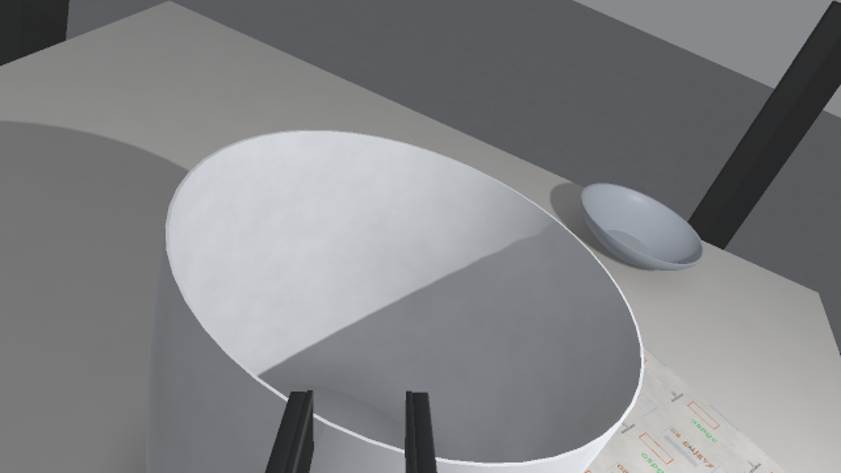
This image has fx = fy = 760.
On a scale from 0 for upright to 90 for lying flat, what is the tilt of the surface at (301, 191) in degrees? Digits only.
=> 3
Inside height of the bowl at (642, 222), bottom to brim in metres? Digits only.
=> 0.040
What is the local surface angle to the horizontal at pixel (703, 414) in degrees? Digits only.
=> 0
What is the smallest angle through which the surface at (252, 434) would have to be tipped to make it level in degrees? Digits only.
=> 89
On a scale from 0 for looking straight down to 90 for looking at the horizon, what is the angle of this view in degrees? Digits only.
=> 58
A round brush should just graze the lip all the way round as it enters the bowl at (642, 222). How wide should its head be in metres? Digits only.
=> 0.161
